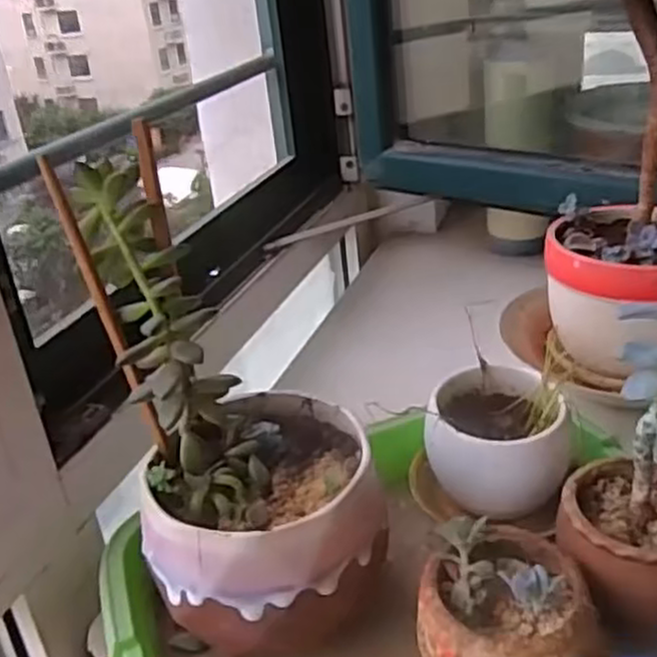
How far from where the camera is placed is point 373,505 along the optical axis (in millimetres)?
392

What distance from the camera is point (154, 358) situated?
0.38m

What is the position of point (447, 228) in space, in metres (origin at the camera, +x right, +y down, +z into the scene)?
(0.157, -0.132, 0.969)

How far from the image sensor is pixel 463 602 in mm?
371

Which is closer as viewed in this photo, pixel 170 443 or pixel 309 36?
pixel 170 443

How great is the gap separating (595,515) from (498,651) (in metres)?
0.11

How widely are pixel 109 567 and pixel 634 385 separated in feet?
1.00

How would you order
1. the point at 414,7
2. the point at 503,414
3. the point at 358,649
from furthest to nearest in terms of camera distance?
the point at 414,7 → the point at 503,414 → the point at 358,649

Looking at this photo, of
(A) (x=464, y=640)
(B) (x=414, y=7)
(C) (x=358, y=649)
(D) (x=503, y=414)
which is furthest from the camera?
(B) (x=414, y=7)

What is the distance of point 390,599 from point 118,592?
150mm

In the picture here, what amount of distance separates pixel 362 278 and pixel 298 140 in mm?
181

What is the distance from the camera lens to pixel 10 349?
413mm

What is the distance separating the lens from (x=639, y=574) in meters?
0.36

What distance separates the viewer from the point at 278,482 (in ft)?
1.36

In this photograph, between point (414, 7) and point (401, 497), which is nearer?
point (401, 497)

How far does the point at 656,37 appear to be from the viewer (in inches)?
19.78

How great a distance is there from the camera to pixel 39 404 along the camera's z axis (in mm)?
443

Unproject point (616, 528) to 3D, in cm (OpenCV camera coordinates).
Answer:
(15.3, 10.5, 39.9)

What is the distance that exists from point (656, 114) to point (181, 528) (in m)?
0.43

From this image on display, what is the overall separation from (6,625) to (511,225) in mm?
631

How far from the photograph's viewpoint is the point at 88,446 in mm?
485

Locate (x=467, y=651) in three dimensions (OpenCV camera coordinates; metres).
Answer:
(0.063, 0.146, 0.348)

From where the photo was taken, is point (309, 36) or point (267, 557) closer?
point (267, 557)
